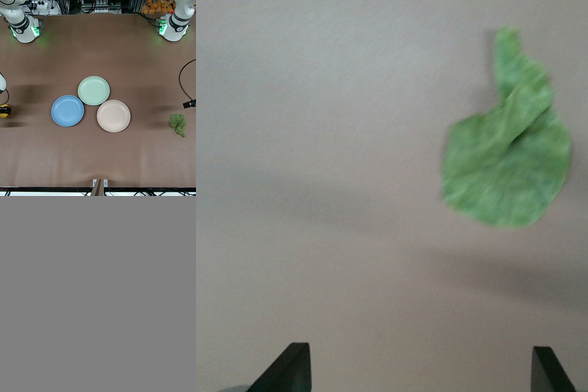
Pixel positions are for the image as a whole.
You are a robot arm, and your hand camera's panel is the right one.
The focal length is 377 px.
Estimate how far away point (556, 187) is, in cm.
30.1
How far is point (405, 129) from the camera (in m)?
0.301
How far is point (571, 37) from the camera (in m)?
0.271
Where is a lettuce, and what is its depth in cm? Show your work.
Pixel: (508, 160)
Edge pixels: (476, 219), (546, 72)
Apparent size = √((546 - 476)² + (219 - 72)²) = 163 px
Real size ≈ 12.5 cm
Distance = focal length × real size / apparent size = 377 × 12.5 / 163 = 28.9 cm
